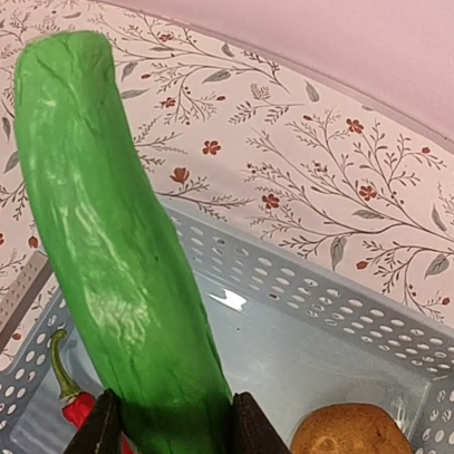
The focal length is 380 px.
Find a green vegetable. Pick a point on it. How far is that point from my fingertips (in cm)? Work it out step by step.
Where the fingertips would meet: pixel (175, 408), depth ≈ 9.3 cm
Green vegetable: pixel (123, 272), depth ≈ 8.1 cm
Forward = object depth - fingertip depth = 8.1 - 9.3 = -1.2 cm
Right of the fingertips ≈ -1.2 cm
Down from the fingertips ≈ -4.0 cm
Straight-line distance = √(forward² + right² + down²) = √((-1.2)² + (-1.2)² + (-4.0)²) = 4.3 cm
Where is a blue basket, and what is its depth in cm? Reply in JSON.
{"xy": [307, 339], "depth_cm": 25.2}
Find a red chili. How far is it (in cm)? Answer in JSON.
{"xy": [78, 401], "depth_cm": 23.0}
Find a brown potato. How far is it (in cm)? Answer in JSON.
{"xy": [346, 444], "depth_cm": 17.7}
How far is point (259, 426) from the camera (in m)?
0.07
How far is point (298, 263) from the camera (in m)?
0.20
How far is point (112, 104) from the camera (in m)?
0.09
